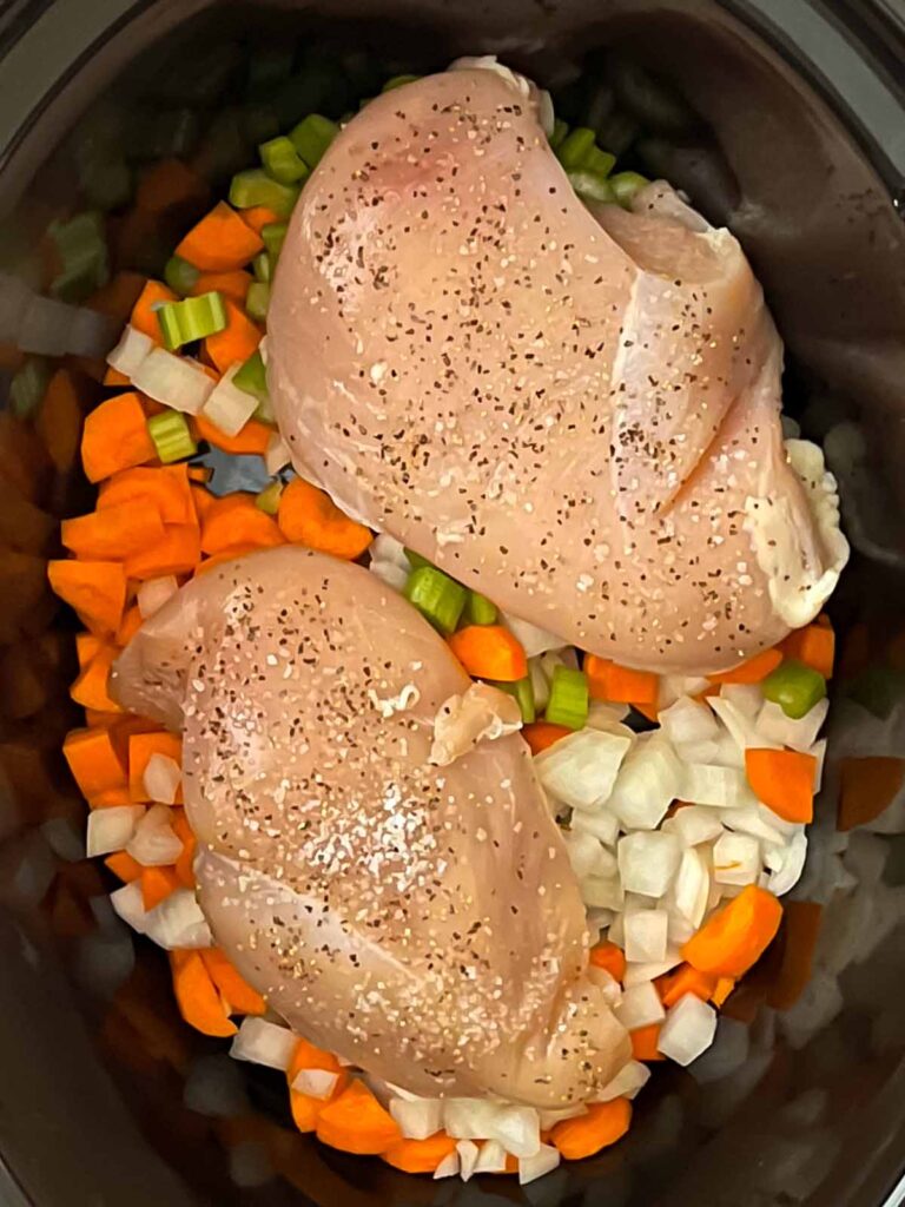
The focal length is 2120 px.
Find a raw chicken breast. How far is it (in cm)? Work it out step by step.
Location: (543, 383)
Edge pixels: (325, 156), (780, 634)
Apparent span = √((780 − 325)² + (634 − 156)²) = 660 px
Actual span ≈ 17.3 cm
Distance = focal length × actual span ÷ apparent span = 2120 × 17.3 ÷ 660 = 55.6 cm
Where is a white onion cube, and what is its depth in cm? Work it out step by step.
Location: (688, 1029)
Edge pixels: (673, 1059), (701, 1001)
Apparent span = √((701 − 673)² + (1059 − 1001)²) = 64 px
Actual span ≈ 1.8 cm
Distance = focal length × actual span ÷ apparent span = 2120 × 1.8 ÷ 64 = 59.6 cm
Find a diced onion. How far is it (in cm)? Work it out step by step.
Location: (583, 766)
Edge pixels: (545, 787), (631, 740)
Apparent span = √((631 − 545)² + (787 − 740)²) = 98 px
Actual span ≈ 2.7 cm
Distance = focal length × actual span ÷ apparent span = 2120 × 2.7 ÷ 98 = 58.4 cm
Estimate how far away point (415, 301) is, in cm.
55.5
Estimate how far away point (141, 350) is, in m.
0.597
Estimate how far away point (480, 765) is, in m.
0.569
